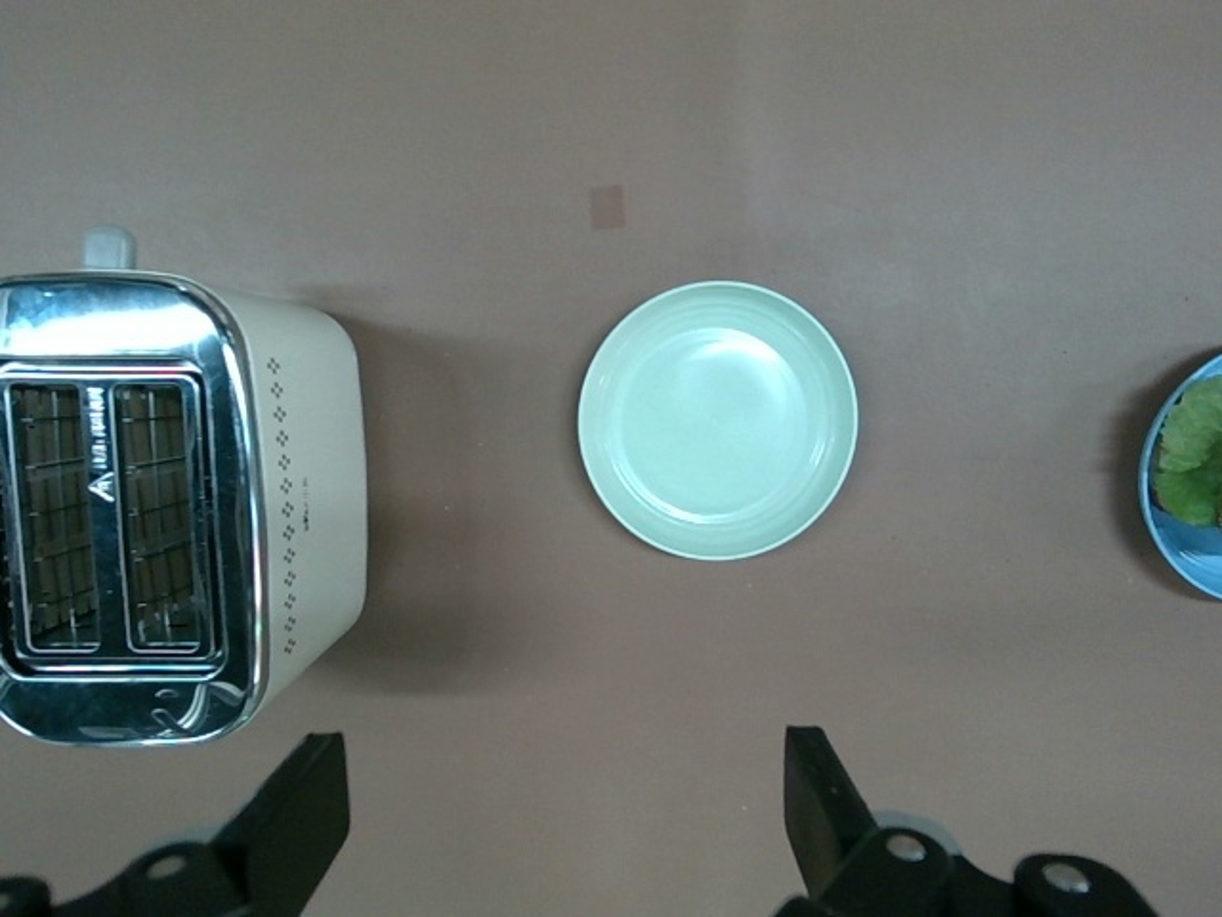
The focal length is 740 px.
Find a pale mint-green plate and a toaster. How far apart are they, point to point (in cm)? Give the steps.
Pale mint-green plate: at (718, 400), depth ≈ 53.9 cm
Toaster: at (142, 438), depth ≈ 38.9 cm
Gap in the image plane ≈ 32.8 cm
Depth gap = 53.9 − 38.9 = 15.0 cm
Distance = √(gap in the image plane² + depth gap²) = √(32.8² + 15.0²) = 36.1 cm
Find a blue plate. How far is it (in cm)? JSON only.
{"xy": [1190, 549], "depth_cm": 54.7}
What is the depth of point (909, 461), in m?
0.55
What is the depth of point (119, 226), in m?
0.54
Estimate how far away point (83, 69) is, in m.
0.52
